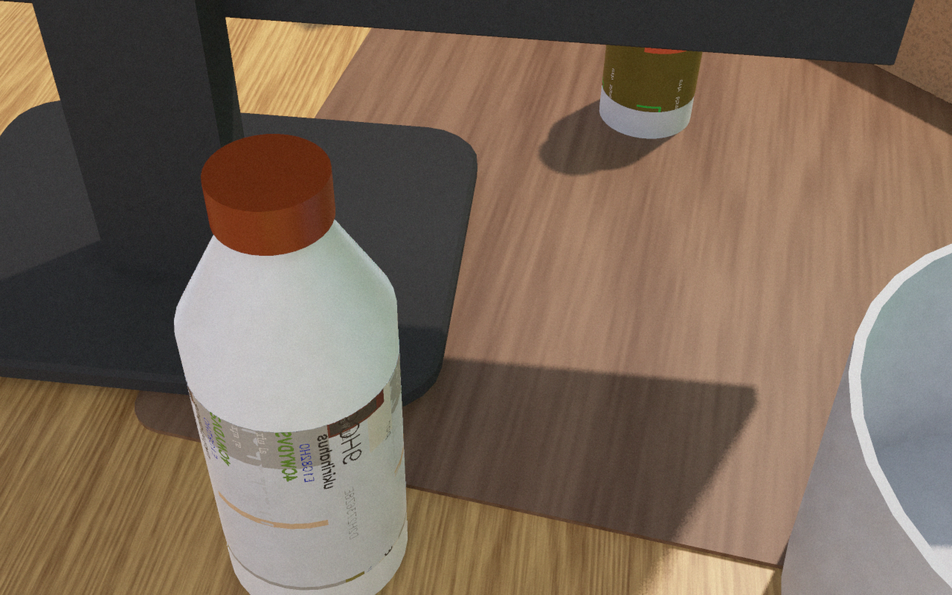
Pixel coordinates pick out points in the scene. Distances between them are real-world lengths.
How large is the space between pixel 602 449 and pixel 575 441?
10mm

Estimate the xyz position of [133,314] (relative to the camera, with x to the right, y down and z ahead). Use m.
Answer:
(-0.130, 0.006, 0.413)

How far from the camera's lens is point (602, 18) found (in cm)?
36.2

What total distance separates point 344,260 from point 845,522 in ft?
0.47

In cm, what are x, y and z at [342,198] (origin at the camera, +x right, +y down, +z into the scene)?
(-5.7, -4.3, 46.6)

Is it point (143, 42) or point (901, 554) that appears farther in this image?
point (143, 42)

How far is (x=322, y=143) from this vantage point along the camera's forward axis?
1.623 ft

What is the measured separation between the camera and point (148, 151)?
38.9 cm

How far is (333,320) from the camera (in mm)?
262

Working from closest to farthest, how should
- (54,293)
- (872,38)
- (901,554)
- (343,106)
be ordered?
(901,554) → (872,38) → (54,293) → (343,106)

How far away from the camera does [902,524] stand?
24.7 cm

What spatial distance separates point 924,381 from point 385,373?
0.618 feet

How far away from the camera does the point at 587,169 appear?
1.643 ft

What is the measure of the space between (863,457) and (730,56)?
35.7cm

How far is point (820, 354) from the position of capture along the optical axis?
0.42 m

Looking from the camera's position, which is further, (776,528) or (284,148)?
(776,528)

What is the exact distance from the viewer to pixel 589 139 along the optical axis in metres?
0.52
